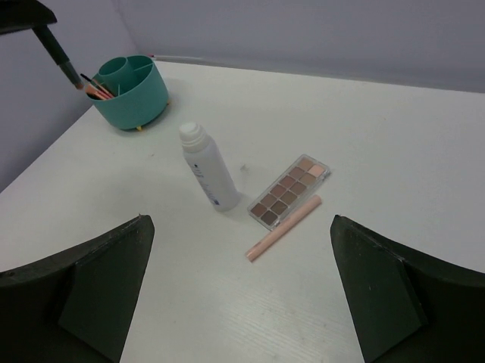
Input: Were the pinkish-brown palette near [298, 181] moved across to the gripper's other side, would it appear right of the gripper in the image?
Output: no
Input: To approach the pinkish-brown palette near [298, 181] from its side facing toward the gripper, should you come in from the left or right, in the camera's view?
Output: left
